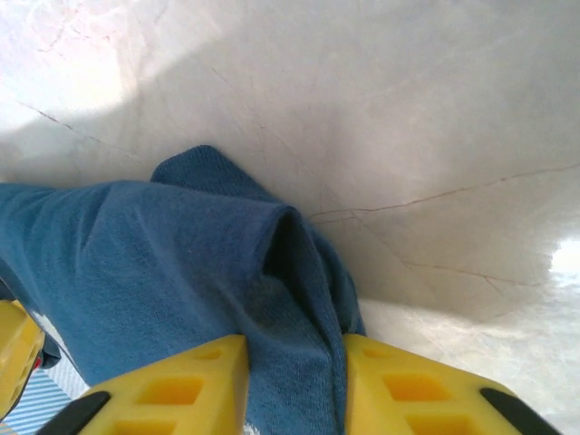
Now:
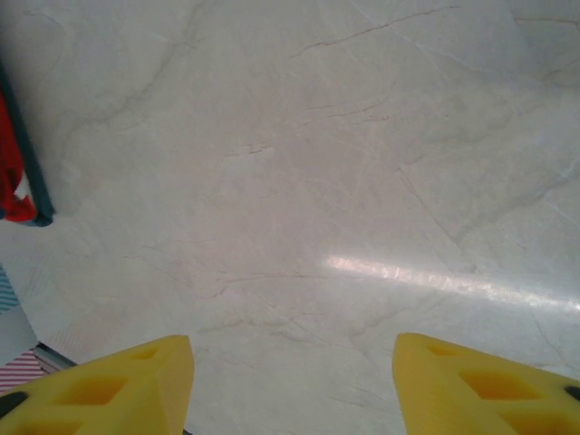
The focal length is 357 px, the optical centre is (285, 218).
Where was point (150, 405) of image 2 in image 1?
on the gripper
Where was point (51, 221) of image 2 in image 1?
[59, 357]
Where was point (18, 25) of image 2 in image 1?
out of view
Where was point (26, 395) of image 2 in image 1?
on the gripper
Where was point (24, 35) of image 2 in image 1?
out of view
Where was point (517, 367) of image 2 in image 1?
on the gripper
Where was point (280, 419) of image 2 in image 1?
out of view
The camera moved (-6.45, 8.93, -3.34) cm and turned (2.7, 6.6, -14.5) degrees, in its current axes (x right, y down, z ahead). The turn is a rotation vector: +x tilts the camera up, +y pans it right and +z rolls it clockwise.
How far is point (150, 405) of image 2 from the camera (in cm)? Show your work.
In image 1: it moves with the camera, so can't triangulate
Depth ≈ 6.8 cm
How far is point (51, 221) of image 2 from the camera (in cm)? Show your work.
In image 1: (59, 357)
Lens distortion: small
Without the rotation = (59, 357) rotated by (-2.7, -6.6, 14.5) degrees = (-42, 317)
Parallax in y = 317 − 221 = 96 px
Pixels from centre = 317 − 218 = 99 px
Depth = (focal length × move down − pixels from centre × move ahead) ÷ parallax = (357 × 8.93 − 99 × (-3.34)) ÷ 96 = (3188.01 − (-330.66)) ÷ 96 = 3518.67 ÷ 96 = 36.7 cm
